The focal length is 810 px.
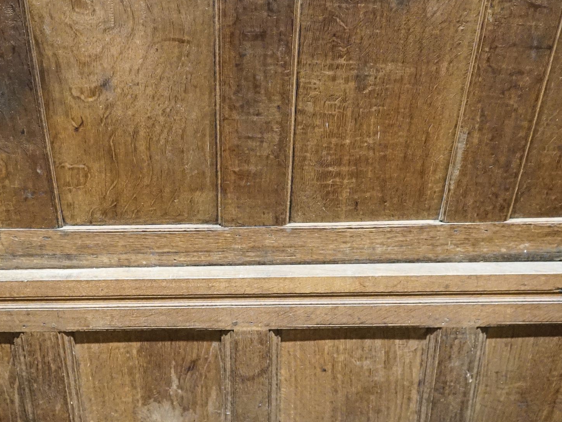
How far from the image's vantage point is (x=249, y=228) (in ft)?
5.46

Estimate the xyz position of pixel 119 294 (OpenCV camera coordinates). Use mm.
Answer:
(-342, 177, 1705)

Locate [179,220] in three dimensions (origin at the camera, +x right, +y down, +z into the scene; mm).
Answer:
(-209, 20, 1660)

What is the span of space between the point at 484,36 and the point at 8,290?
3.50 ft

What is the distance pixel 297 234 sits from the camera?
168 centimetres

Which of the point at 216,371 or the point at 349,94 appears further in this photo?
the point at 216,371

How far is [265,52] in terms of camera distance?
4.71ft

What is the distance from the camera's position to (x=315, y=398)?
1.90 meters

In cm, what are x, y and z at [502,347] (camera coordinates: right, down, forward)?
(50, 31, 184)

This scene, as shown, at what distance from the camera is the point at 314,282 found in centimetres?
172

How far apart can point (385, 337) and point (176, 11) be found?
2.83 feet

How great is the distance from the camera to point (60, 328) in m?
1.74

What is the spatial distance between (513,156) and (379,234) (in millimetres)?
307

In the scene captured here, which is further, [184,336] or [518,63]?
[184,336]

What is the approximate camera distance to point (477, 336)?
1816 millimetres

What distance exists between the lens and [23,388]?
1.82 meters

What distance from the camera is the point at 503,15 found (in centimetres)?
143

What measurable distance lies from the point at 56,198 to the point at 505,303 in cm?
97

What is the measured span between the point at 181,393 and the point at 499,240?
0.79m

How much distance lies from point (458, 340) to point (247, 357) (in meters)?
0.47
